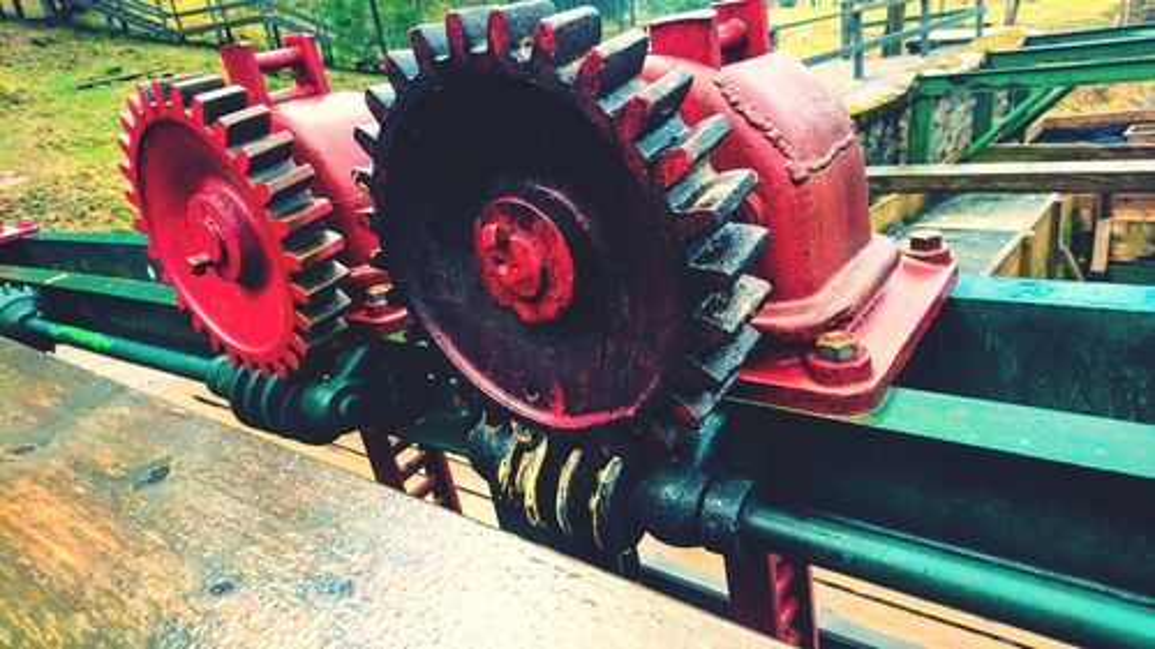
How far from the pinion gear at (234, 220) is the horizontal metal rail at (121, 347)? Answer: 57.4 cm.
From where this photo was taken, how far away is the pinion gear at (234, 220)? Answer: 103.9 cm.
What's the camera depth reading for the horizontal metal rail at (121, 347)? Answer: 147.5 cm.
How distant is the spot at pixel (666, 481) from the spot at pixel (338, 146)? Answer: 56.5 cm.
Guess how far the spot at pixel (939, 361) is from the lens. Answer: 101.1 cm.
Does the spot at pixel (338, 146) sit beyond the 200 cm mark from the camera? True or false? Answer: False.
